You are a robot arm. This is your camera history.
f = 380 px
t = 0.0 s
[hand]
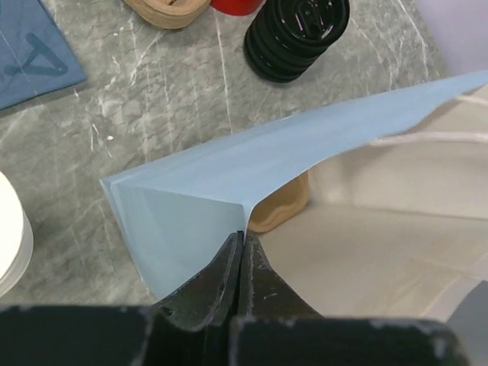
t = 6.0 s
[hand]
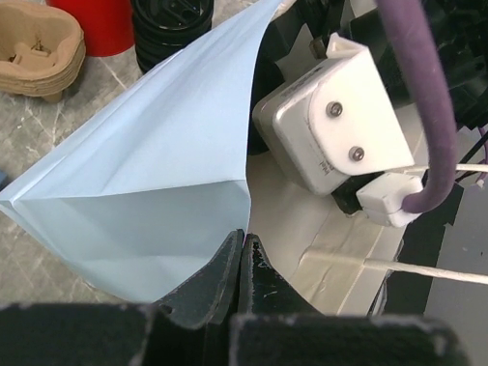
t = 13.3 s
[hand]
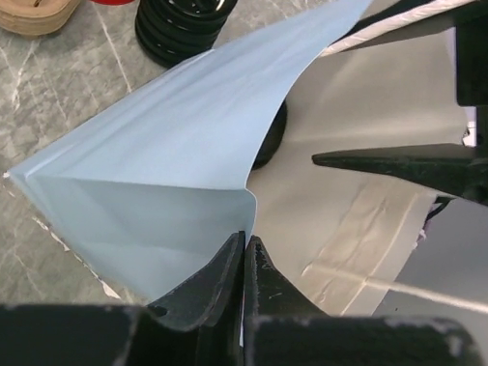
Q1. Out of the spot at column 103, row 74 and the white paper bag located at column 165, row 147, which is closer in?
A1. The white paper bag located at column 165, row 147.

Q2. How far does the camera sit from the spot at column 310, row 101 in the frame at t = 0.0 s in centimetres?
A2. 52.3 cm.

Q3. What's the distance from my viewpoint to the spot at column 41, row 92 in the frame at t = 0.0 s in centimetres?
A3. 37.2 cm.

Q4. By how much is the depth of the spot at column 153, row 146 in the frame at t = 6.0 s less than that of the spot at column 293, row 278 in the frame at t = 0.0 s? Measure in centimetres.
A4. 13.9 cm.

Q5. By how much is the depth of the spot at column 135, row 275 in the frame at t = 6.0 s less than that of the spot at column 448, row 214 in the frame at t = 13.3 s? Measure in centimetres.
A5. 40.7 cm.

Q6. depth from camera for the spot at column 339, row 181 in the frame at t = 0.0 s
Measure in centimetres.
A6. 38.9 cm.

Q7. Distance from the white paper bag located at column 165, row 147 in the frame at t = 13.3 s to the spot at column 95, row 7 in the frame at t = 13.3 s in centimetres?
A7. 36.4 cm.

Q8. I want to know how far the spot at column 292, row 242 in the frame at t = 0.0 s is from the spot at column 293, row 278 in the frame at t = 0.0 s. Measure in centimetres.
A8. 6.5 cm.

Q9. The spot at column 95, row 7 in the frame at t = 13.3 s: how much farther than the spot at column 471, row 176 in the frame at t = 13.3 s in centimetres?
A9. 29.7 cm.

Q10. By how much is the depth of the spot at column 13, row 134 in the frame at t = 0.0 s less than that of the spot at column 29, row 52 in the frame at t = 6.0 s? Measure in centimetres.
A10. 7.9 cm.

